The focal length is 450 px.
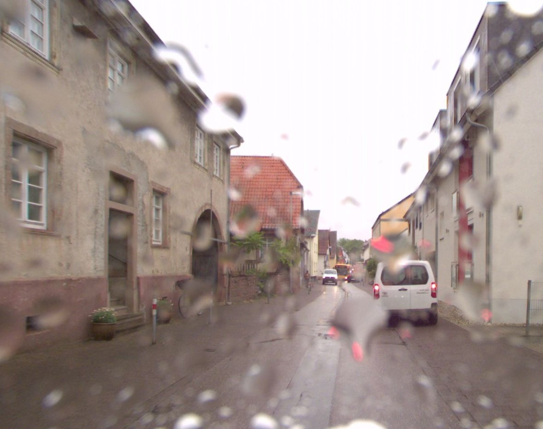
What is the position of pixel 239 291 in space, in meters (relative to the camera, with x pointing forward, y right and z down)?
(20.74, -1.34, 3.52)

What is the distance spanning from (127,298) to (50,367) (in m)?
4.49

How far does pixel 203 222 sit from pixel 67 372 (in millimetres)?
13249

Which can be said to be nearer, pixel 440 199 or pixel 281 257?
pixel 440 199

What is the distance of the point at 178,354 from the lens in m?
8.07

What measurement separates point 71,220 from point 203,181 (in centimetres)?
805

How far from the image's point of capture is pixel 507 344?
25.6ft

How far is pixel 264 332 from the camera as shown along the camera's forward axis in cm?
1056

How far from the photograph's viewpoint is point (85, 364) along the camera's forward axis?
283 inches

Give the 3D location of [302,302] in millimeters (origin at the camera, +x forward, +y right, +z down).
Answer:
(21330, 1595, 4198)

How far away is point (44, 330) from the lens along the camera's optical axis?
826cm

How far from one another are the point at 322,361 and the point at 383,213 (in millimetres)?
57375

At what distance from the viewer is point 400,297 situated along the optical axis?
447 inches

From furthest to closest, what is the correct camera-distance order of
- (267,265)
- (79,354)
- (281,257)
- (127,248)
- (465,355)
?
(267,265)
(281,257)
(127,248)
(79,354)
(465,355)

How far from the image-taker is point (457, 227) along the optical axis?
56.4 ft

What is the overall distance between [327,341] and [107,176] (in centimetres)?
591

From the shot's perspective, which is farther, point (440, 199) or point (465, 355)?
point (440, 199)

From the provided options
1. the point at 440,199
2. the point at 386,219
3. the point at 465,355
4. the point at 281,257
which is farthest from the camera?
the point at 386,219

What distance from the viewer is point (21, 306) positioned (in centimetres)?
765

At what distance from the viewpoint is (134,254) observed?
456 inches

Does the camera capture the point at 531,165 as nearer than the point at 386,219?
Yes

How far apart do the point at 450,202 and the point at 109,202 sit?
46.0 ft

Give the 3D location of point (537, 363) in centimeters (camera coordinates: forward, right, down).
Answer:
(627, 420, 229)
